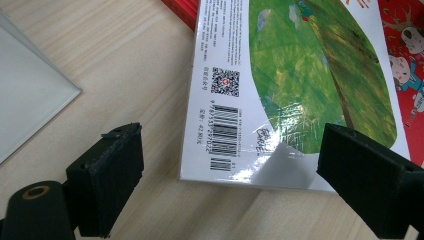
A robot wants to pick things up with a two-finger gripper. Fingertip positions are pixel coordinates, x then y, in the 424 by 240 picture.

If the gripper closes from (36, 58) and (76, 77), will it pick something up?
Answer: No

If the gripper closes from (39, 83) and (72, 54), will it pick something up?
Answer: Yes

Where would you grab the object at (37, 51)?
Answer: [[28, 77], [69, 47]]

